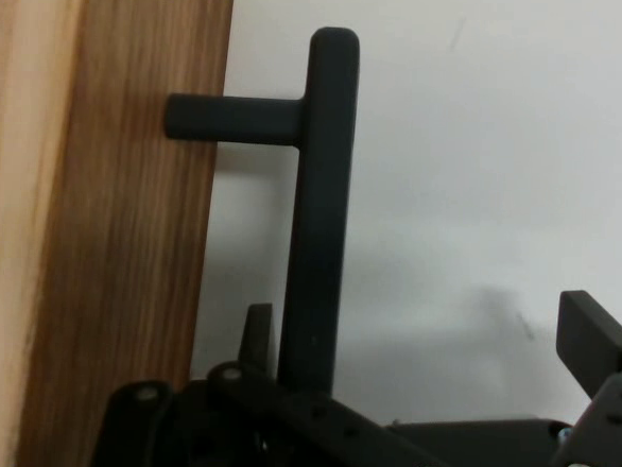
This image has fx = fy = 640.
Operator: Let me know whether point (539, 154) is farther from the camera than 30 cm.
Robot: no
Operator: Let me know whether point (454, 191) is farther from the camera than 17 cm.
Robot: yes
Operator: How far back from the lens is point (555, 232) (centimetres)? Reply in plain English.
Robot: The depth is 22.5 cm.
